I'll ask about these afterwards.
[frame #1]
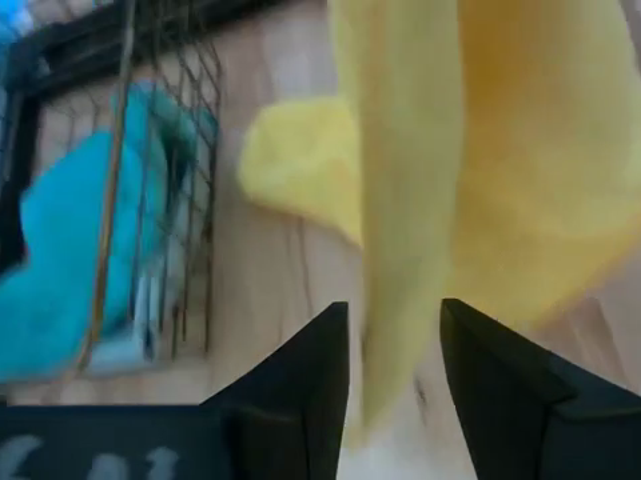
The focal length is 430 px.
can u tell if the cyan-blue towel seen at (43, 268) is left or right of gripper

Left

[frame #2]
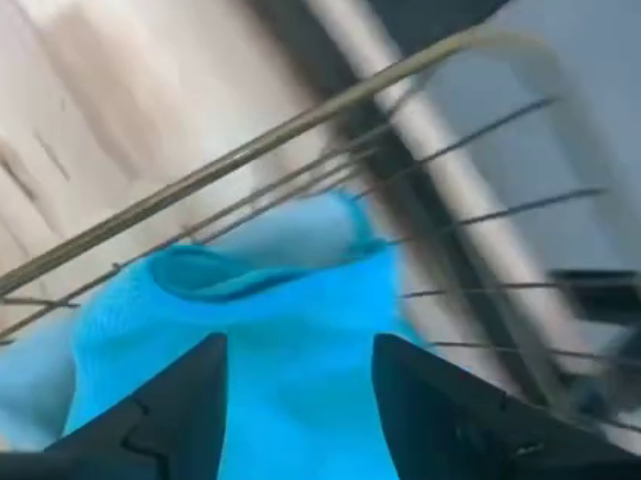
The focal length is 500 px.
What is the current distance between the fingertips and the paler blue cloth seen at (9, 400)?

About 4.5 inches

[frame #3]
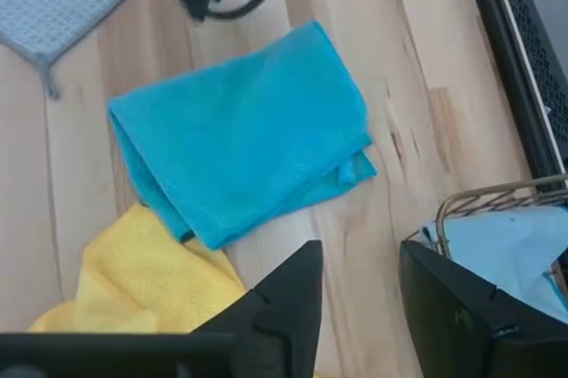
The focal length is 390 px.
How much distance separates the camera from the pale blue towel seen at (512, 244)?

About 12.3 inches

